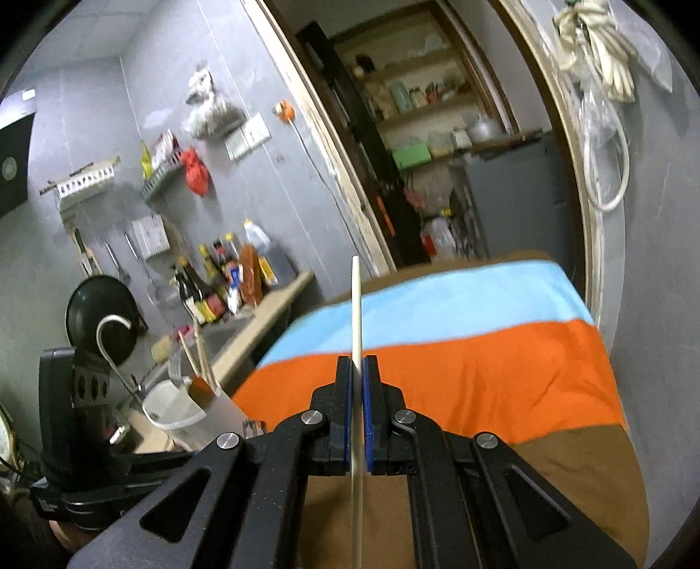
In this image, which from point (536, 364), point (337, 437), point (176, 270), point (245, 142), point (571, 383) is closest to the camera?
point (337, 437)

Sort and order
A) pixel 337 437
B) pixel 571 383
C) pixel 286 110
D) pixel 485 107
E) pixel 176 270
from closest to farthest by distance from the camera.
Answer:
pixel 337 437 → pixel 571 383 → pixel 286 110 → pixel 176 270 → pixel 485 107

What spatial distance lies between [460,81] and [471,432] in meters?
2.12

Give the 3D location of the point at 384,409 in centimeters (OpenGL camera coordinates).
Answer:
(1.1, -3.8, -8.4)

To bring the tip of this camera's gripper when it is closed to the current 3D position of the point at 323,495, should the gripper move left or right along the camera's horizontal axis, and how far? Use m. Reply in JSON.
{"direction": "left", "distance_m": 0.029}

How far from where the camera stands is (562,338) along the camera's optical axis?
0.778ft

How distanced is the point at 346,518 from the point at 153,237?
3.527 feet

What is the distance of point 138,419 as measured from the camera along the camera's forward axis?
0.47 m

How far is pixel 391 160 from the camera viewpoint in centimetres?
148.6

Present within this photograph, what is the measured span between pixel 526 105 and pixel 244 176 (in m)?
1.41

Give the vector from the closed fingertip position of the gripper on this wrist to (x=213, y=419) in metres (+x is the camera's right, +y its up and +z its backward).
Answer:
(-0.126, -0.076, -0.071)

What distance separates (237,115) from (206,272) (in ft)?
2.04

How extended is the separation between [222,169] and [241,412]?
85.6 cm

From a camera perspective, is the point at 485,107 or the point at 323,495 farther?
the point at 485,107

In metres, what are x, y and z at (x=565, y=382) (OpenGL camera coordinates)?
(0.212, -0.087, -0.195)

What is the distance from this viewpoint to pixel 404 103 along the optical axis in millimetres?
1534

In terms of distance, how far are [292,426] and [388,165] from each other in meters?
1.59

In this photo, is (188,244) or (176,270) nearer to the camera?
(176,270)

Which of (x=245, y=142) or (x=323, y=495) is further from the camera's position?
(x=245, y=142)

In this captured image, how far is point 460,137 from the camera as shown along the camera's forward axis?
149.6 cm

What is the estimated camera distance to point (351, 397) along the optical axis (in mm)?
94

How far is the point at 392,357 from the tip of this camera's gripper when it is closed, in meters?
0.23

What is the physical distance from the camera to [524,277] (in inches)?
13.98

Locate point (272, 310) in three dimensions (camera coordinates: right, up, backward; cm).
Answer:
(-22.4, -4.1, -73.4)

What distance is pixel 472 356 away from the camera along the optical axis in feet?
0.94

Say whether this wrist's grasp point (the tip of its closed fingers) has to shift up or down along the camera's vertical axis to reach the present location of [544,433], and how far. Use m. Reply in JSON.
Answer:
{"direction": "down", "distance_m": 0.085}

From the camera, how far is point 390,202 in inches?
57.79
